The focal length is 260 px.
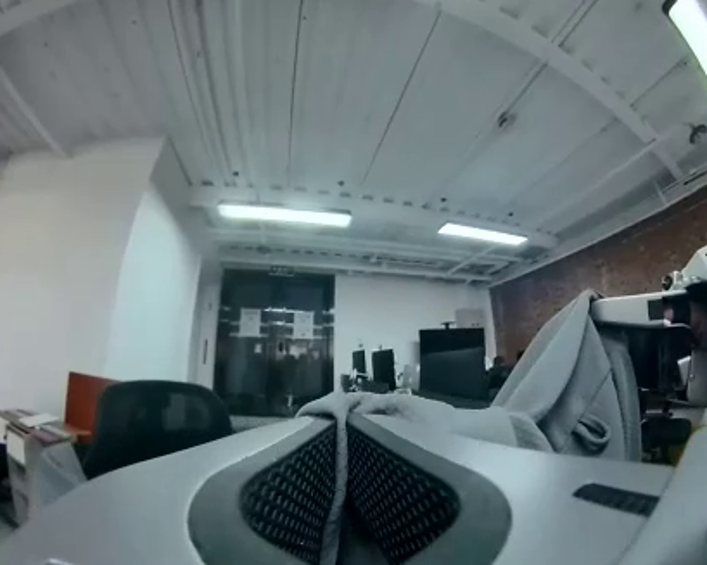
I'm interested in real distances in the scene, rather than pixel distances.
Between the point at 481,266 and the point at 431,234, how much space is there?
1748 mm

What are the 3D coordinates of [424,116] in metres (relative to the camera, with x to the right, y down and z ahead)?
(0.556, -1.276, 1.800)

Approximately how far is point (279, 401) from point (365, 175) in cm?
346.7

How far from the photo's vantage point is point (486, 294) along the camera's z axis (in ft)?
16.820

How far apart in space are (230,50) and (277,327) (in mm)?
3701

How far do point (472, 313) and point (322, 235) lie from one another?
326.5 centimetres

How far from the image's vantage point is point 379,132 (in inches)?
76.95

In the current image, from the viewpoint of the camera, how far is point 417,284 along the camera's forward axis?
484.4 centimetres

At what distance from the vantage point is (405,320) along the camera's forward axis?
4576 millimetres

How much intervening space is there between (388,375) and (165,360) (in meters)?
2.018

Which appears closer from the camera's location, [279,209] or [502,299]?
[279,209]

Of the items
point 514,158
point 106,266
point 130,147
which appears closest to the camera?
point 106,266

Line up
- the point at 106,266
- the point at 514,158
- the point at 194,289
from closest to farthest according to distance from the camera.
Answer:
the point at 106,266 → the point at 514,158 → the point at 194,289

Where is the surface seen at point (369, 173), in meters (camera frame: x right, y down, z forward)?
(0.159, -1.069, 2.461)

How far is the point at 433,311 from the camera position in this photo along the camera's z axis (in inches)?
186.59

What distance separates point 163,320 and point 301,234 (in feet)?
6.378

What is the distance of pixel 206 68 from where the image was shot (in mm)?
1276

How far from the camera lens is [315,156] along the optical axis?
7.232ft

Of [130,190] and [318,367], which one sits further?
[318,367]

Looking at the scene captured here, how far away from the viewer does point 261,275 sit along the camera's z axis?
4332 mm

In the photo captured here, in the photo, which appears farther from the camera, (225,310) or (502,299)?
(502,299)

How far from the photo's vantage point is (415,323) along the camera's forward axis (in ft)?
15.087

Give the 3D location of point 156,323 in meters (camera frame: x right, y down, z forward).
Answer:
(-1.658, 0.352, 1.864)
